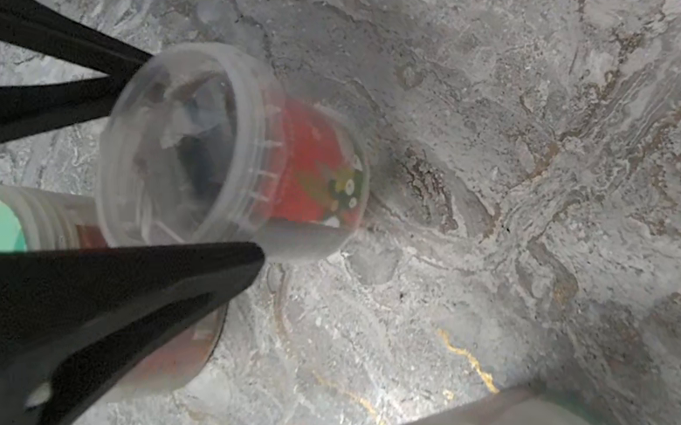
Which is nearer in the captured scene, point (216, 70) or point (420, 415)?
point (216, 70)

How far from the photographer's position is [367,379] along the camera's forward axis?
0.256m

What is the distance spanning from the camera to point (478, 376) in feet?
0.745

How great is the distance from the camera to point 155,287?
0.177 meters

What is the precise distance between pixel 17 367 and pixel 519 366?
0.150 metres

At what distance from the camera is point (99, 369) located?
0.601 ft

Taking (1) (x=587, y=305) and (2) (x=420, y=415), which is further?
(2) (x=420, y=415)

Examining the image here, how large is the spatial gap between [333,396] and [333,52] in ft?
0.483

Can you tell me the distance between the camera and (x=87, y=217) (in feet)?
0.904

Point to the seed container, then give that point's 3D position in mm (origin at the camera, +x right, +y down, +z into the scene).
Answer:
[231, 152], at (-32, -19, 199)

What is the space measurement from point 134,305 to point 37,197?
11.9 cm

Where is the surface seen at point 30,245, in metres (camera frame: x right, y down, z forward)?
(-0.107, 0.009, 0.254)

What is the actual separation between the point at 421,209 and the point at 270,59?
119mm

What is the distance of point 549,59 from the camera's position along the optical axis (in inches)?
8.85

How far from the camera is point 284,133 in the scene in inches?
7.93

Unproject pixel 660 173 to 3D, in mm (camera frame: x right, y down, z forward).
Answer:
(116, -13, 193)

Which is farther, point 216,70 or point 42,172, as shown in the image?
point 42,172

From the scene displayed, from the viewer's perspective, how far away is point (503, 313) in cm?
22.4
